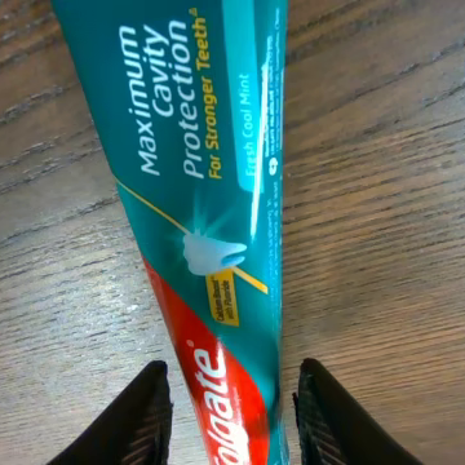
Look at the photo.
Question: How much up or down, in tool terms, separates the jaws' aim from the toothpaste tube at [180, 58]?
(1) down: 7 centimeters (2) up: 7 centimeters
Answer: 2

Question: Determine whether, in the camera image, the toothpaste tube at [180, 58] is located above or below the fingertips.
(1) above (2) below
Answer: 1

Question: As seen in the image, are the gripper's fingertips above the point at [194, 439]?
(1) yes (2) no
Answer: 1

